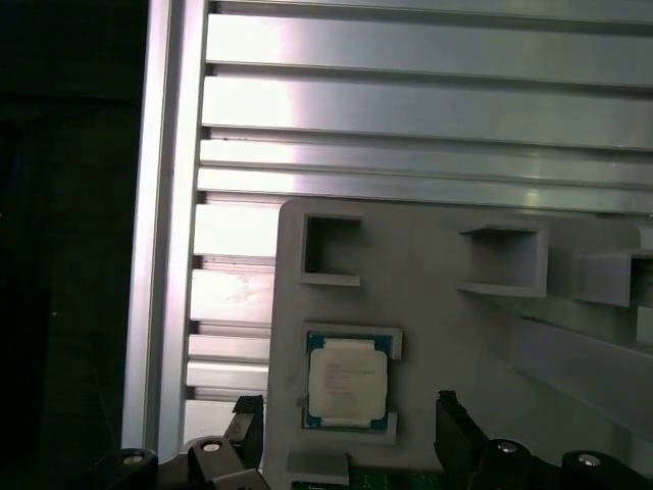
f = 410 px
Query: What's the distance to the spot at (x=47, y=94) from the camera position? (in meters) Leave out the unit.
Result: 1.095
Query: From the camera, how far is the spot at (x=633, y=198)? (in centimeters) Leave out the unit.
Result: 24.7
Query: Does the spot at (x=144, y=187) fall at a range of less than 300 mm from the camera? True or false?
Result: True.
